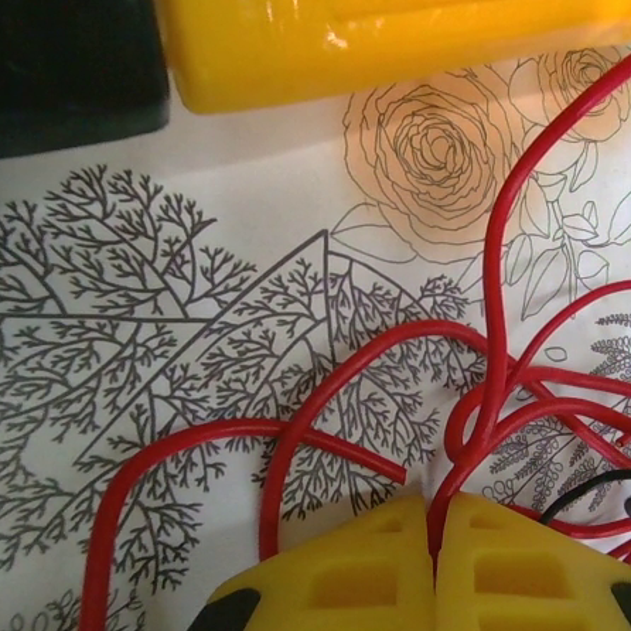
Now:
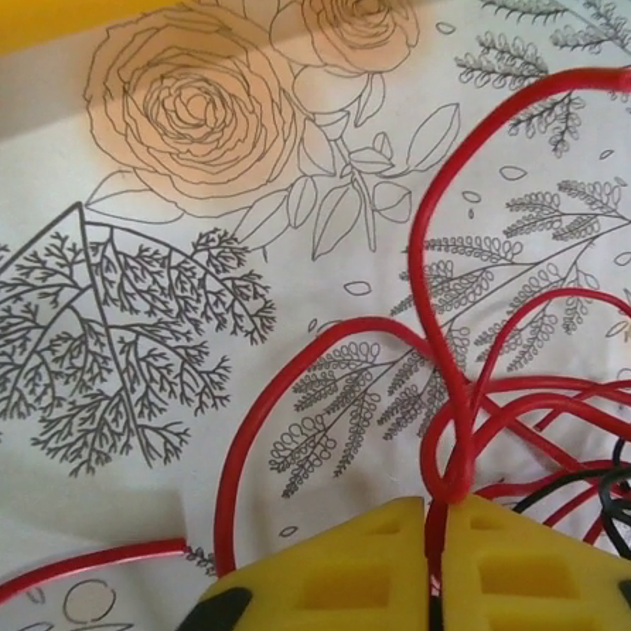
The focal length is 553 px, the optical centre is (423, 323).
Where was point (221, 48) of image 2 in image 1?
[466, 94]
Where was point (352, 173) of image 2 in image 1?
[563, 237]
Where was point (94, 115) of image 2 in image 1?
[349, 142]
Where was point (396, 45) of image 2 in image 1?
[610, 117]
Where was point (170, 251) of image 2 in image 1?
[400, 292]
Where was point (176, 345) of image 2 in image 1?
[394, 392]
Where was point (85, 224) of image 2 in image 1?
[328, 253]
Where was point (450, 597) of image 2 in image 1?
on the gripper
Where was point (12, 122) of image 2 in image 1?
[276, 138]
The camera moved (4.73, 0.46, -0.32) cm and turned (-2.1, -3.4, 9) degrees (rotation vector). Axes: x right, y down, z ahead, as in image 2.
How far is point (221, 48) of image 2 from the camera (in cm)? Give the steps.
Match in image 1: (466, 94)
Lens distortion: small
Corrected for the turn = (466, 94) rotated by (2.1, 3.4, -9) degrees = (461, 62)
Parallax in x = 461 - 221 = 240 px
Pixels from centre = 461 - 423 = 38 px
Depth = (focal length × move right - pixels from centre × move ahead) / parallax = (553 × 4.73 - 38 × (-0.32)) / 240 = (2615.69 - (-12.16)) / 240 = 2627.85 / 240 = 10.9 cm
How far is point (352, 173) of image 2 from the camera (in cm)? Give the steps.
Match in image 1: (563, 237)
Lens distortion: small
Corrected for the turn = (563, 237) rotated by (2.1, 3.4, -9) degrees = (582, 191)
Parallax in x = 582 - 352 = 230 px
Pixels from centre = 582 - 423 = 159 px
Depth = (focal length × move right - pixels from centre × move ahead) / parallax = (553 × 4.73 - 159 × (-0.32)) / 230 = (2615.69 - (-50.88)) / 230 = 2666.57 / 230 = 11.6 cm
